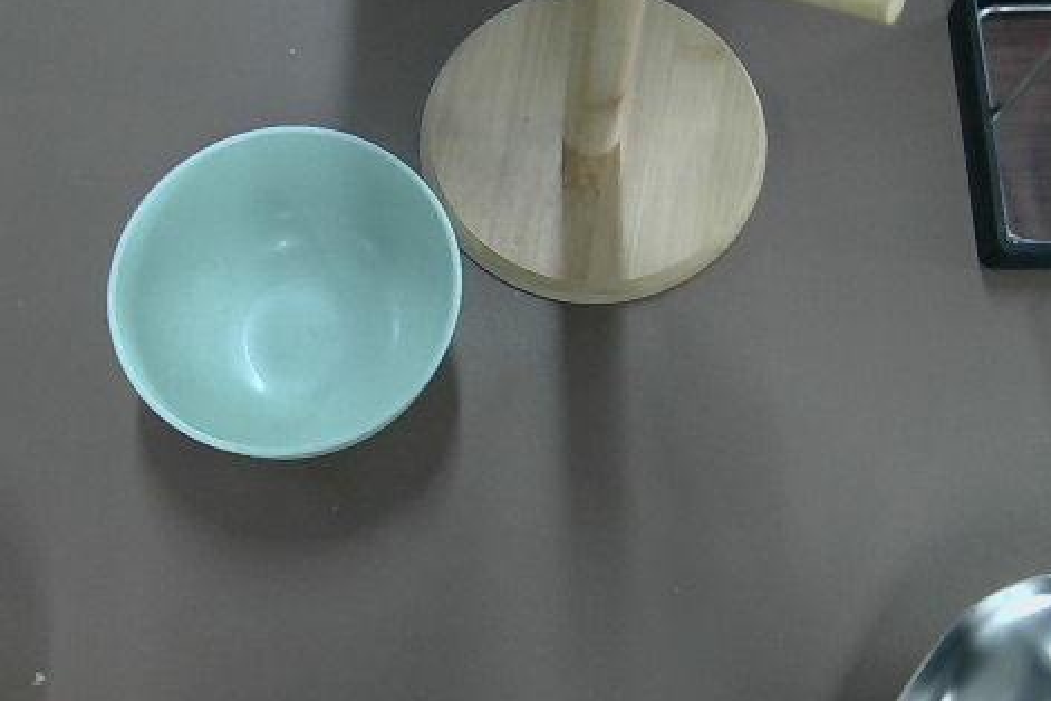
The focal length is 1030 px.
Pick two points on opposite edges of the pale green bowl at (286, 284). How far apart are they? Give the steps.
Actual size ≈ 13.4 cm
Edges: (108, 292), (460, 292)
Size in pixels = 460 - 108 = 352 px
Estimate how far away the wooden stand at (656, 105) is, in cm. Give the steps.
Actual size ≈ 13.7 cm
Edges: (505, 11), (762, 171)
Size in pixels = sqrt((762 - 505)^2 + (171 - 11)^2) = 303 px
Distance from the camera = focal length * actual size / size in pixels = 1030 * 13.7 / 303 = 46.6 cm
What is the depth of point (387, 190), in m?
0.41
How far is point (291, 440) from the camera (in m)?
0.40
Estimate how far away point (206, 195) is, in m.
0.42
